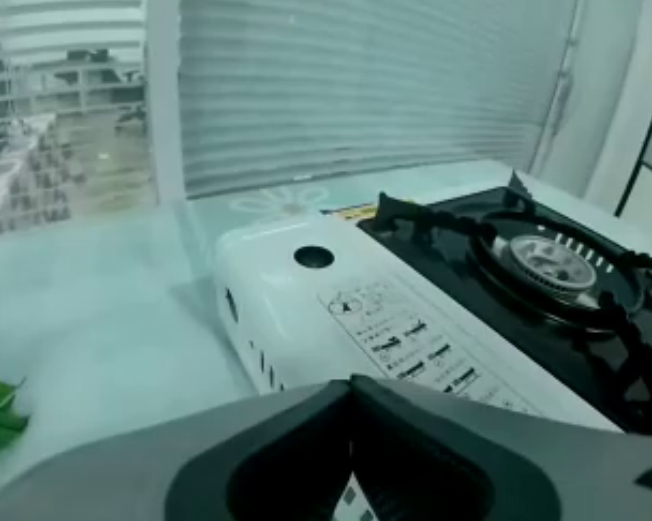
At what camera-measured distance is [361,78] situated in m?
0.460

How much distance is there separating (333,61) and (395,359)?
442 millimetres

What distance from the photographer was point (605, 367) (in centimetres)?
13.3

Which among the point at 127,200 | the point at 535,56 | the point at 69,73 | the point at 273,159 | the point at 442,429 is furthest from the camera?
the point at 535,56

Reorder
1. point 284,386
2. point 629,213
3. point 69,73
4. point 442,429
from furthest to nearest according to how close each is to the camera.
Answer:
point 629,213 > point 69,73 > point 284,386 > point 442,429

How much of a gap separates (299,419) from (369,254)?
0.124 m

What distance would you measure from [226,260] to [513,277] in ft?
0.564

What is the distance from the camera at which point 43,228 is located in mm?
304

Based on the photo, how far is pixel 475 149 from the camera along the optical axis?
2.382ft

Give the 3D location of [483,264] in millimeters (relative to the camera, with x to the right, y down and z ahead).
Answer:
(101, 4, 196)

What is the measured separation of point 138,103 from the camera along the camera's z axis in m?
0.311

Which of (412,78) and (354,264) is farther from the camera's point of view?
(412,78)

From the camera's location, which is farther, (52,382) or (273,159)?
(273,159)

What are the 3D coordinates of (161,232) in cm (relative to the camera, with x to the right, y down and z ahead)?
(-17.7, -2.7, 32.8)

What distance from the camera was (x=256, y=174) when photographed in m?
0.461

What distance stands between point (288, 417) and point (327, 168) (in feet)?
1.592

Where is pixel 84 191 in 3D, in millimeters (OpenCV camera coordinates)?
(-289, -75, 330)

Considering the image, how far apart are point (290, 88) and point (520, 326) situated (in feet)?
1.344

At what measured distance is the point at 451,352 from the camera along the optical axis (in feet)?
0.437

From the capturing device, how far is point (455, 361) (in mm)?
129

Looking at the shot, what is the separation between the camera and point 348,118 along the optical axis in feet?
1.616

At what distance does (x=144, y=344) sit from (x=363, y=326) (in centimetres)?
16.6

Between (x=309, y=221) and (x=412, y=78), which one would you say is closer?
(x=309, y=221)
